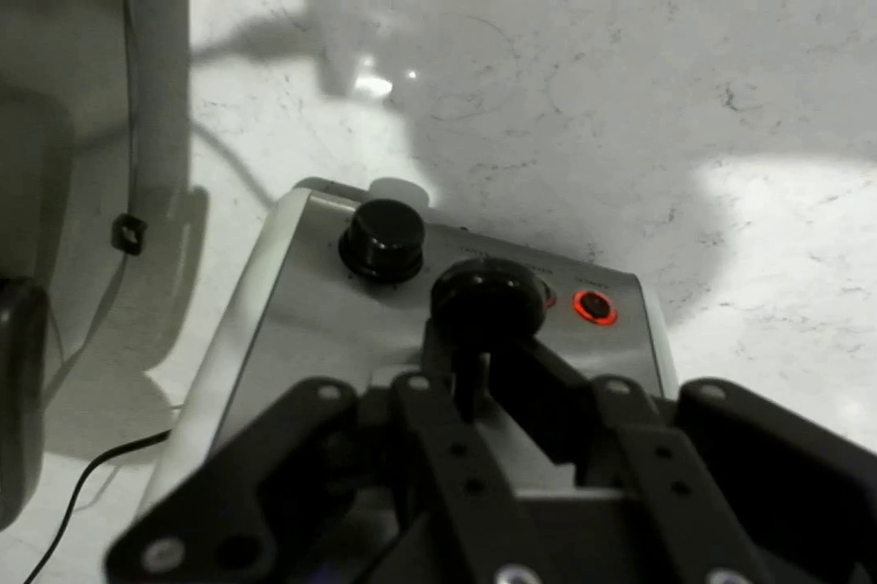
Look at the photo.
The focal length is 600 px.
The camera is separated from the black dial at pixel 382,240 by 0.192 m.
The camera is separated from the red-lit button at pixel 595,307 by 0.210 m.
The silver toaster at pixel 320,324 and the black lever at pixel 488,304 sit about 0.052 m from each other.
The black dial at pixel 382,240 and the red-lit button at pixel 595,307 are 0.081 m apart.
The breadth of the black dial at pixel 382,240 is about 0.028 m.
